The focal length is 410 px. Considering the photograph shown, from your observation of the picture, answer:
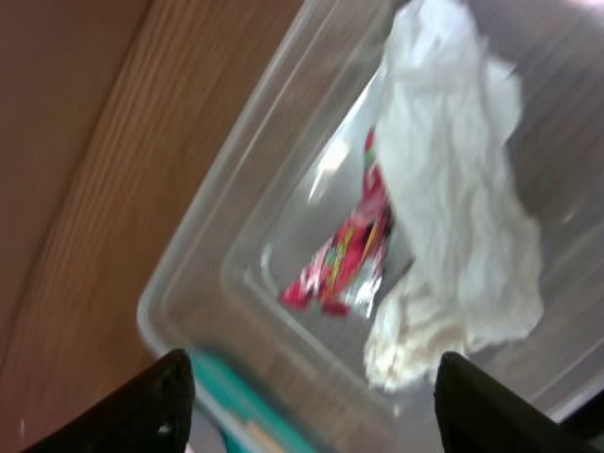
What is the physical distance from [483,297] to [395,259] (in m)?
0.07

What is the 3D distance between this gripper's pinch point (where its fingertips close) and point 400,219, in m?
0.15

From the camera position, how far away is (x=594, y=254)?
23.4 centimetres

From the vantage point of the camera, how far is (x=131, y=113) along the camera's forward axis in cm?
35.4

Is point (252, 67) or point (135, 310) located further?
point (135, 310)

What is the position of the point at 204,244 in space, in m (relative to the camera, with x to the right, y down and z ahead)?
(-0.058, 0.011, 0.246)

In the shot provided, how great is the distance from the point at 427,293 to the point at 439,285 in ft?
0.09

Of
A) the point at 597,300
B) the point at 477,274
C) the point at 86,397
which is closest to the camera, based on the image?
the point at 477,274

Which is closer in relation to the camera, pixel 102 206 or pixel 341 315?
pixel 341 315

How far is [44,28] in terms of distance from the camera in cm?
28.1

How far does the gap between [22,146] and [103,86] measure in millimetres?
81

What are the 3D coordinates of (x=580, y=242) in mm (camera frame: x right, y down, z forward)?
(165, 9, 235)

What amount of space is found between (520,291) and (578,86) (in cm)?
12.1

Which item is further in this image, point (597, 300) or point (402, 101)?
point (597, 300)

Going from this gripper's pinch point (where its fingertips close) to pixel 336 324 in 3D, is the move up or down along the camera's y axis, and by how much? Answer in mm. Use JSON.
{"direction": "down", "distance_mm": 38}

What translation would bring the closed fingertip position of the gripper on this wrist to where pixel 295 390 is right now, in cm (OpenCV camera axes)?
(-0.8, 9.9, 23.8)

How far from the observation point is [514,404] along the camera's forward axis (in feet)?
0.22

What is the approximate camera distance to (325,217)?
0.30 meters

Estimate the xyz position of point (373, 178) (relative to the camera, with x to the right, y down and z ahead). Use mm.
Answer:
(44, -30, 248)

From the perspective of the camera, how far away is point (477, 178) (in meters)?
0.20

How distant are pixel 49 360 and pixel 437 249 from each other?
44.3cm

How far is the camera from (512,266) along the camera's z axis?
206 mm

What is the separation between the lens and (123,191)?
37.2cm

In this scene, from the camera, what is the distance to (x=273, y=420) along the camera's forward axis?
1.126 ft

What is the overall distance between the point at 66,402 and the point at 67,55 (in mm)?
364

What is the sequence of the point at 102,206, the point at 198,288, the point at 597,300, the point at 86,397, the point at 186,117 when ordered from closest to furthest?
the point at 597,300, the point at 198,288, the point at 186,117, the point at 102,206, the point at 86,397

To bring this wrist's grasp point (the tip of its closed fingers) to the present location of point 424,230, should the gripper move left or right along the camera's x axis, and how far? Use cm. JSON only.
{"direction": "right", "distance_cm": 6.5}
